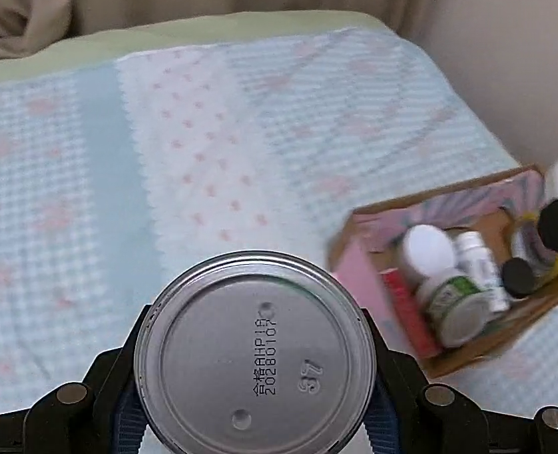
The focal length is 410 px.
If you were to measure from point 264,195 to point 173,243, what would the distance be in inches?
5.30

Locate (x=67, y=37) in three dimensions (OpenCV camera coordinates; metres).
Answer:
(-0.404, -0.367, 0.658)

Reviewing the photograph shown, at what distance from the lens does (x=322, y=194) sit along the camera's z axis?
54.1 cm

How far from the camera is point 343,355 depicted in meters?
0.090

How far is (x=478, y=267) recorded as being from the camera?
0.465m

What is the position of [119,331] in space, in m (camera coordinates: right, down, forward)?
(-0.164, 0.108, 0.396)

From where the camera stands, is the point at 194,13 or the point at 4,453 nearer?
the point at 4,453

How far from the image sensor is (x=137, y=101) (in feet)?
1.932

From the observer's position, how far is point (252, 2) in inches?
30.72

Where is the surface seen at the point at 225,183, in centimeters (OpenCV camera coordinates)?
(-6.9, -5.6, 52.8)

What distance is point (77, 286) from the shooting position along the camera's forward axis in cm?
41.3

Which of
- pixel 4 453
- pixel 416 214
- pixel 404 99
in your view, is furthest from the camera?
pixel 404 99

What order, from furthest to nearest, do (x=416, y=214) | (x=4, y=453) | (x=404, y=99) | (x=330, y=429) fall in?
(x=404, y=99), (x=416, y=214), (x=330, y=429), (x=4, y=453)

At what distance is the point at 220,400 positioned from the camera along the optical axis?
84 millimetres

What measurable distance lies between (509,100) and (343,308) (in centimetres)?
91.5

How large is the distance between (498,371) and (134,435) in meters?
0.475

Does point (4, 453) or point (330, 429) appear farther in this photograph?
point (330, 429)

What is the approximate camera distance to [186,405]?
8.3 cm

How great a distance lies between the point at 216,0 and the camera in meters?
0.714

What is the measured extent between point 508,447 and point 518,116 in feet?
2.998

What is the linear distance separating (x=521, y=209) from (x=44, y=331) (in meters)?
0.645

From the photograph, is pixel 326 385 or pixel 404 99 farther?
pixel 404 99

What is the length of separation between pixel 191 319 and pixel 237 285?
0.044 feet
